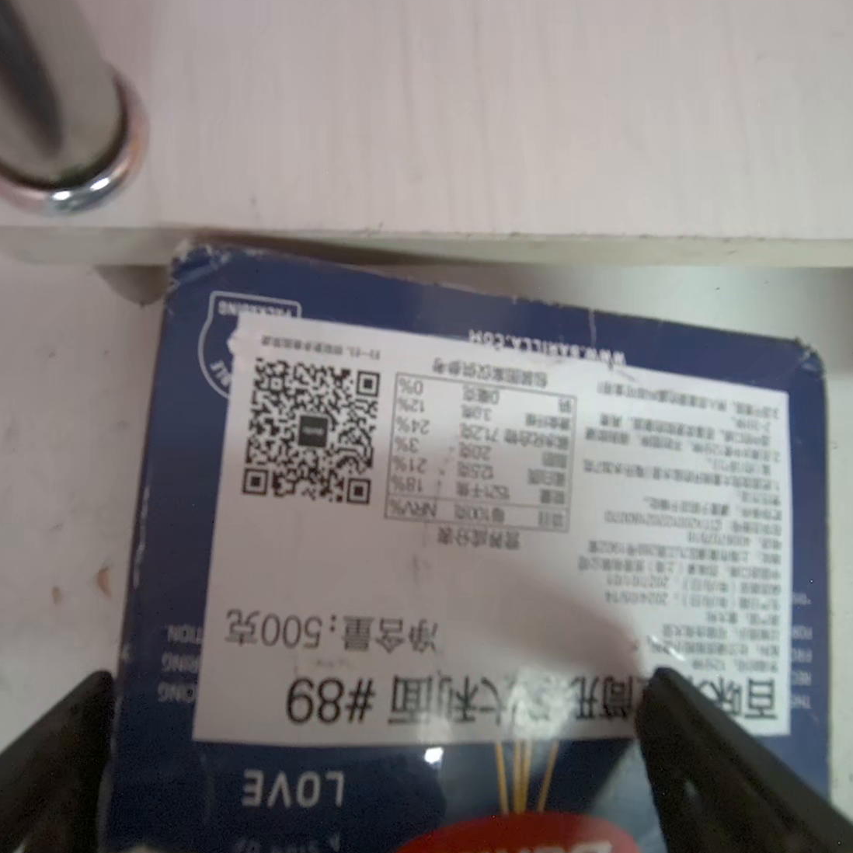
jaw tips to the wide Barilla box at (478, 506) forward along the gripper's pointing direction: 1.4 centimeters
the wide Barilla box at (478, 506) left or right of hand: right
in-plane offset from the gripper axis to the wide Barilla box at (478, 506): 1.8 centimeters to the right and 3.1 centimeters up
